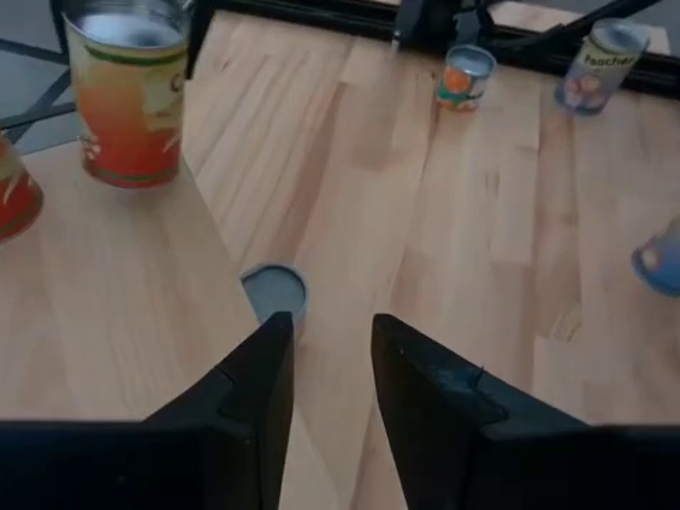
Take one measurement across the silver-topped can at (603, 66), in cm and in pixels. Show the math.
Actual span ≈ 6.6 cm
Opposite edges: (580, 52), (623, 79)
Span in the image = √((623 - 580)² + (79 - 52)²) = 51 px
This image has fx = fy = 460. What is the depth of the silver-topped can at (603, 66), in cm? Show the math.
Depth = focal length · actual span / span in the image = 460 · 6.6 / 51 = 59.5 cm
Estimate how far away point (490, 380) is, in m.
0.072
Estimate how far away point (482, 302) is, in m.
0.468
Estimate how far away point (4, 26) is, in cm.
231.6
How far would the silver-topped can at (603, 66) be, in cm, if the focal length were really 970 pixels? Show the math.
Depth = focal length · actual span / span in the image = 970 · 6.6 / 51 = 125.5 cm
